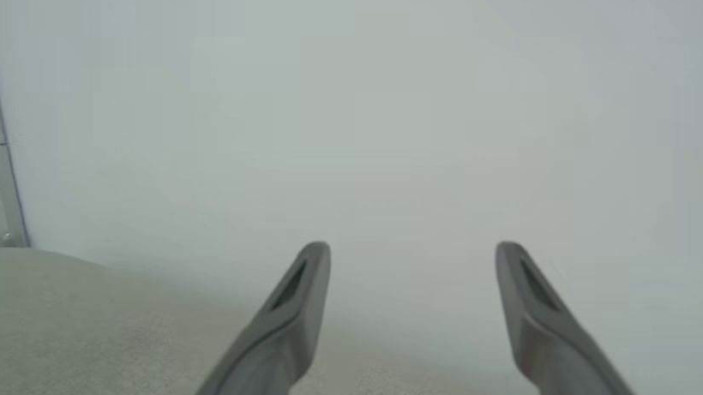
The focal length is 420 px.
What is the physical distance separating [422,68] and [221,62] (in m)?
0.32

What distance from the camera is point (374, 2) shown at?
552mm

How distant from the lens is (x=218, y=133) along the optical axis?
2.306 ft

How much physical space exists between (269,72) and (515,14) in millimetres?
346

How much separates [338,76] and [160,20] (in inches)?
12.70

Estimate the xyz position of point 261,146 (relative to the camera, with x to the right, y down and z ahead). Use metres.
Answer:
(-0.136, -0.077, 0.670)

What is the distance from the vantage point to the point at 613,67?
0.44 m

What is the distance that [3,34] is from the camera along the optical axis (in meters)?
0.90

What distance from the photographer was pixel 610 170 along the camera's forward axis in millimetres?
457

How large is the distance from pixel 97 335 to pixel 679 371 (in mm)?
671

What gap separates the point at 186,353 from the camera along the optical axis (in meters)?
0.43

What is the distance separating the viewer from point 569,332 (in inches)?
2.84

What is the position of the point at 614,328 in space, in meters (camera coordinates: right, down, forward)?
(0.333, 0.166, 0.483)

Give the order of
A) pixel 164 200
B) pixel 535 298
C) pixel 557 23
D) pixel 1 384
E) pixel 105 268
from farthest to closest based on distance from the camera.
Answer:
1. pixel 164 200
2. pixel 105 268
3. pixel 557 23
4. pixel 1 384
5. pixel 535 298

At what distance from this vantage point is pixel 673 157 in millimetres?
426

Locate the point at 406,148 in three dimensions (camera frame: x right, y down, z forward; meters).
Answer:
(0.074, -0.066, 0.565)

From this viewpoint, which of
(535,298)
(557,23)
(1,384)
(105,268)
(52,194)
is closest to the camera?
(535,298)

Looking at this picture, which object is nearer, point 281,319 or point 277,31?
point 281,319

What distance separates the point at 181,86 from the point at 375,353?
0.53m

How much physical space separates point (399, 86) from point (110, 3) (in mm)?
525

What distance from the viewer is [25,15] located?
33.65 inches

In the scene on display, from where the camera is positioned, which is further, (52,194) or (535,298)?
(52,194)

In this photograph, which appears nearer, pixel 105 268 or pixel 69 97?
pixel 105 268
